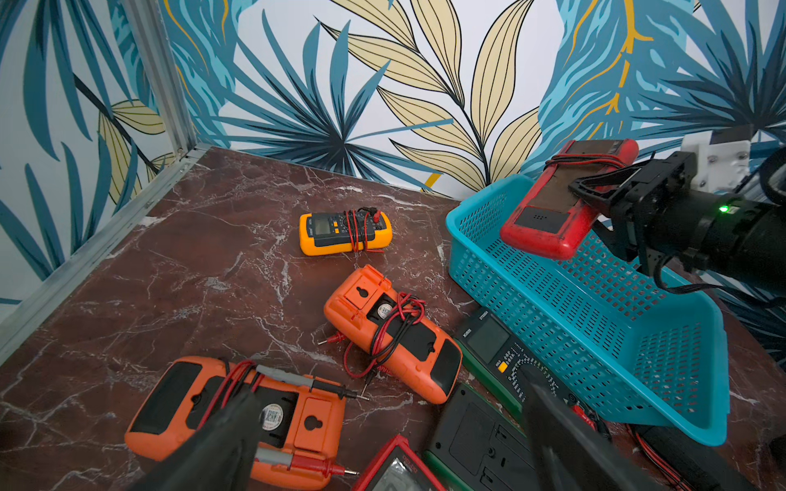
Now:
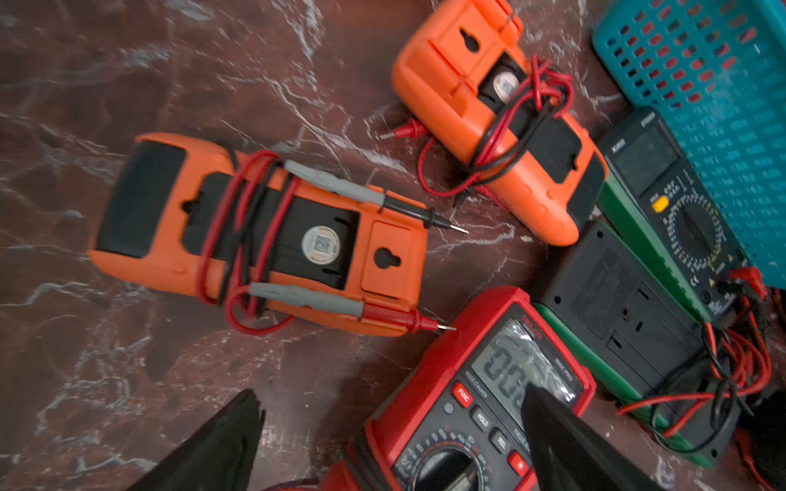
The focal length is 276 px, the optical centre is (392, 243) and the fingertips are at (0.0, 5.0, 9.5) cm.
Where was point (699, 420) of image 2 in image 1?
out of view
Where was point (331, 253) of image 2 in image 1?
[276, 422]
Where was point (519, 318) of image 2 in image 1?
[401, 458]
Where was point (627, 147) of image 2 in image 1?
[474, 333]
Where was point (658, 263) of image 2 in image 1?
[515, 410]
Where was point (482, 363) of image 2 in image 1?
out of view
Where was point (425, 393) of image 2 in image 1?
out of view
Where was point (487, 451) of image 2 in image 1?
out of view
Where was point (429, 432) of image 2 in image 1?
out of view
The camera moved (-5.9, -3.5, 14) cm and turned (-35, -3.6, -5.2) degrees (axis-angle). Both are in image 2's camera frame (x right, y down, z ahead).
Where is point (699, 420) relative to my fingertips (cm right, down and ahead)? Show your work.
Same point in image 1: out of view, so can't triangulate
Estimated depth ≈ 19.3 cm
Right of the camera ≈ 21.6 cm
Down from the camera ≈ 11.6 cm
Offset = (right, down, depth) - fingertips = (21.6, 11.6, 19.3) - (0.0, 5.0, 9.5) = (21.6, 6.6, 9.8) cm
Between the fingers? no
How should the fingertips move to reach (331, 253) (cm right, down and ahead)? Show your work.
Same point in image 1: (276, 422)
Lens distortion: small, but non-square pixels can throw off triangulation
Estimated depth ≈ 15.4 cm
Right of the camera = (x - centre x) · depth / focal length = (331 - 392) · 15.4 / 276 = -3.4 cm
Down from the camera = (y - centre y) · depth / focal length = (253 - 243) · 15.4 / 276 = 0.6 cm
Offset = (right, down, depth) - fingertips = (-3.4, 0.6, 15.4) - (0.0, 5.0, 9.5) = (-3.4, -4.4, 5.9) cm
Between the fingers? no
